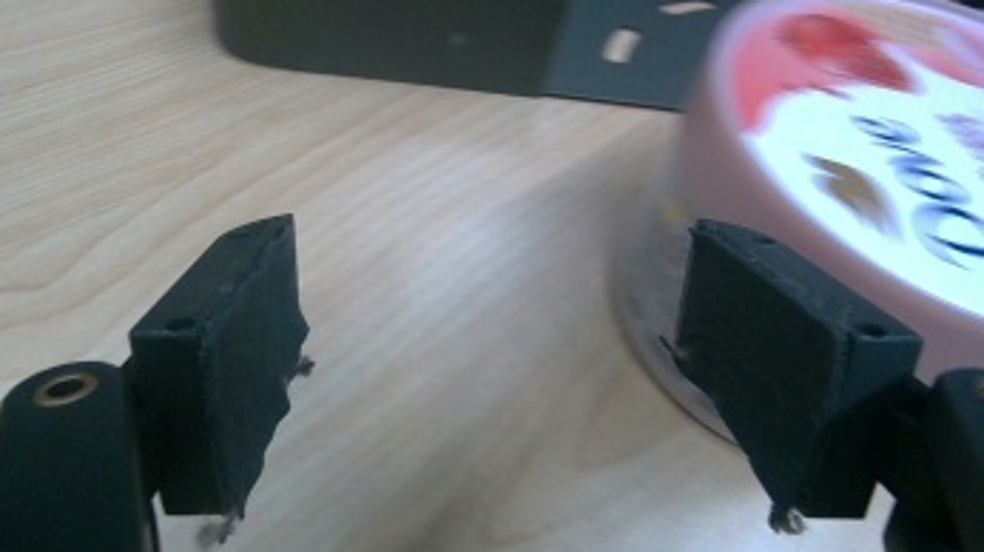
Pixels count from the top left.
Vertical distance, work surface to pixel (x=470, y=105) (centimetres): 0.0
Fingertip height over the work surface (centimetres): 4.9
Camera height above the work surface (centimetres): 14.6
